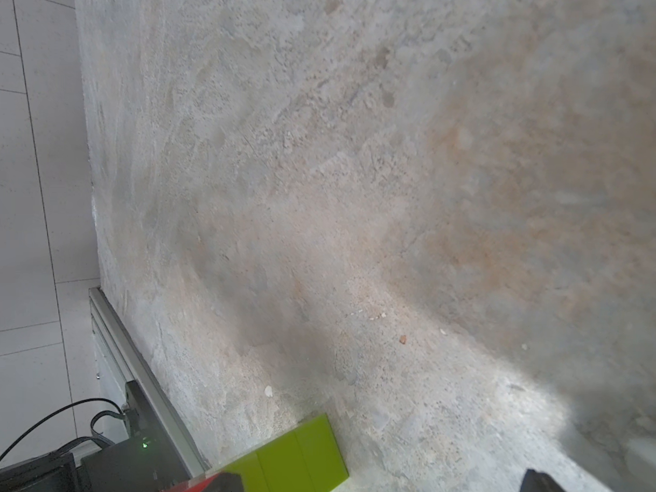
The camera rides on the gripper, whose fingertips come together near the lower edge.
> How far should I advance the hand so its fingertips are level with the lime-green block at (x=317, y=442)?
About 6.3 centimeters.
> Relative to where the hand is now, is the lime-green block at (x=317, y=442) left or right?
Going by the photo, left.
